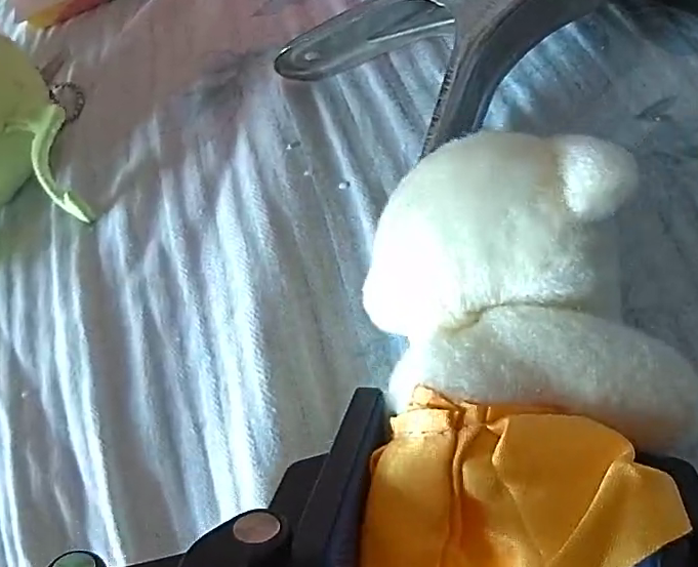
Which is farther from the spot the photo was taken from, the yellow skirt at pixel 503,525 or pixel 228,218?
pixel 228,218
Calculate the distance from the cream bear at pixel 503,258 to the yellow skirt at pixel 503,525.
0.041 meters
How far off is pixel 228,218 from pixel 671,238?
0.114 meters
Tell me if the white ribbed cloth at pixel 114,421 is nearer to the camera than 0.2 meters. True or false?
true
Need depth of the cream bear at pixel 503,258 from the camera.
0.098 meters
